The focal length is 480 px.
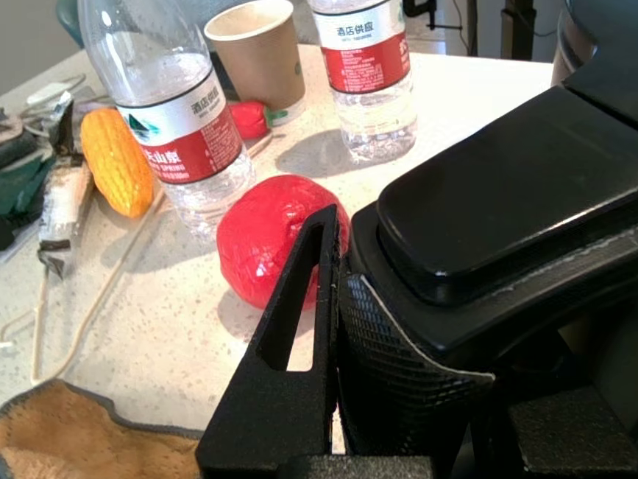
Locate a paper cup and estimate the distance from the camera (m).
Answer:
[257, 49], 0.417 m

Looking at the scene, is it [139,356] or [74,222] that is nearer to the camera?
[139,356]

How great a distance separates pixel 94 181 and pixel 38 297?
0.369ft

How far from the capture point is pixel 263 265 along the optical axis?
258 mm

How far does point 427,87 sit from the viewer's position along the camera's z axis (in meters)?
0.46

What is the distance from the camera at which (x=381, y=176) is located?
38.1 cm

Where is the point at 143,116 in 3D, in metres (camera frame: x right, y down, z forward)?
(-0.102, -0.071, 0.286)

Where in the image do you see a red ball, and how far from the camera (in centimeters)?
(263, 235), 25.9 centimeters

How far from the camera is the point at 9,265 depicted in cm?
40.2

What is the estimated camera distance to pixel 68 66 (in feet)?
2.36

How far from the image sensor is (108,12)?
256mm

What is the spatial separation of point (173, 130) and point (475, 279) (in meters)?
0.26

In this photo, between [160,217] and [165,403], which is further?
[160,217]

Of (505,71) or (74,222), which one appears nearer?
(74,222)

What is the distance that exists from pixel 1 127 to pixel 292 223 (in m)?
0.48

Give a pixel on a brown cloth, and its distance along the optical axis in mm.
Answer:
(87, 448), 238 mm

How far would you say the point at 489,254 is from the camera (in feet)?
0.24

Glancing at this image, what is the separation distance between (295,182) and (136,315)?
149 millimetres

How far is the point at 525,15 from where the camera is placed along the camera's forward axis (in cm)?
116.7

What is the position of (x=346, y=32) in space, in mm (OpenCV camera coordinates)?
(19, -139, 322)
